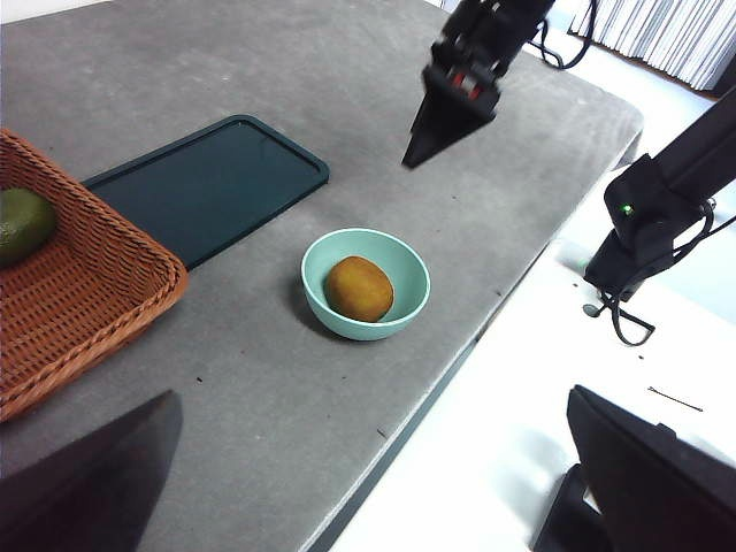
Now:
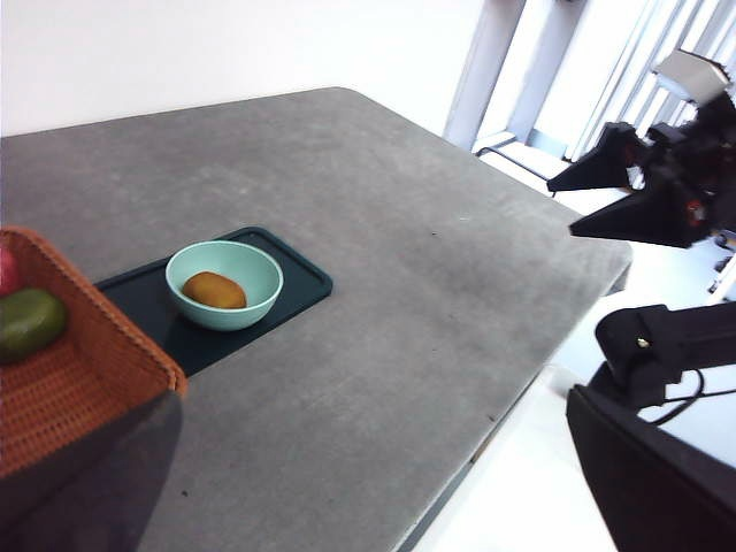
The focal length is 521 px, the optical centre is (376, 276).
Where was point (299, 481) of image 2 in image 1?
[311, 361]
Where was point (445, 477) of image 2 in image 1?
[454, 351]
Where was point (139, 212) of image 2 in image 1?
[117, 106]
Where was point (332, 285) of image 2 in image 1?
[329, 172]
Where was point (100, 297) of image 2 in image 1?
[88, 195]
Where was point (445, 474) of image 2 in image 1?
[454, 348]
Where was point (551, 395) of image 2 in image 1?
[559, 266]
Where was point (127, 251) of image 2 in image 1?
[109, 148]
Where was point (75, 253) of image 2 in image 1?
[56, 153]
